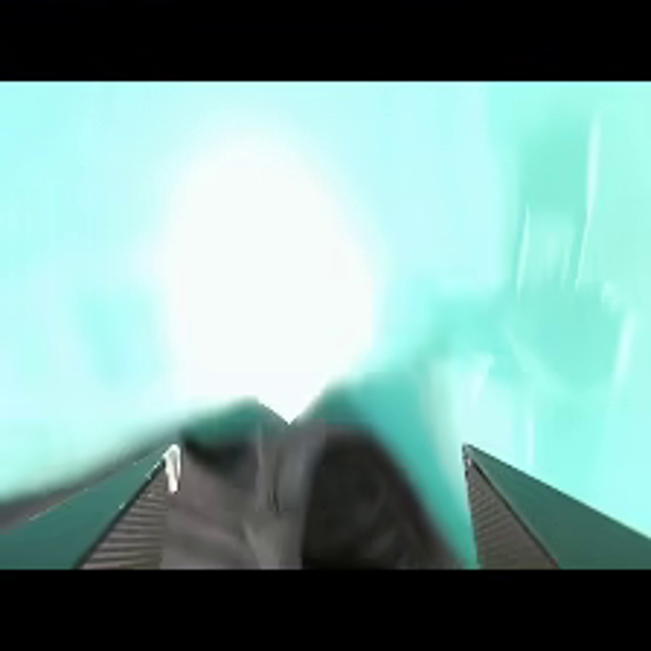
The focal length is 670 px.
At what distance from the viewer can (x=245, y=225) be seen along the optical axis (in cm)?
25.8

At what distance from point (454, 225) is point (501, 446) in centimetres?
8.3

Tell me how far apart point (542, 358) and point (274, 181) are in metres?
0.117

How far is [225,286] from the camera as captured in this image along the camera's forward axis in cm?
26.5

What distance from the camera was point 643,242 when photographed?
0.219 m

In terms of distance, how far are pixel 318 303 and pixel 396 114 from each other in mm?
73

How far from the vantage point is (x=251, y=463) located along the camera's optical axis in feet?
0.887

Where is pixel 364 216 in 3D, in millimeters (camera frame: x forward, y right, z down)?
(245, 30, -53)

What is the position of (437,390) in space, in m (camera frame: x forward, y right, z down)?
(0.249, 0.058, 0.011)

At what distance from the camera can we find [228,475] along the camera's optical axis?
0.273 meters

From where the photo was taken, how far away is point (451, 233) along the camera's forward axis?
23.7 cm

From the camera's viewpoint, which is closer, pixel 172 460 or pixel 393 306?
pixel 172 460

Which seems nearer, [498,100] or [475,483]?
[475,483]

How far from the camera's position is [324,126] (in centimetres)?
24.2

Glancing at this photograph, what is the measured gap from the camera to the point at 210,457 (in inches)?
10.80

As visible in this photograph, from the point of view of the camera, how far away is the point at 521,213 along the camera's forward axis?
0.229m

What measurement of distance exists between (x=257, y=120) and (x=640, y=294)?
0.485 feet

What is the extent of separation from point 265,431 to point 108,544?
0.474 feet

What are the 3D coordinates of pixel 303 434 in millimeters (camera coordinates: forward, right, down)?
(264, 8, 29)

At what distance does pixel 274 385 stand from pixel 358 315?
44 mm

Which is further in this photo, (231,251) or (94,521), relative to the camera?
(231,251)
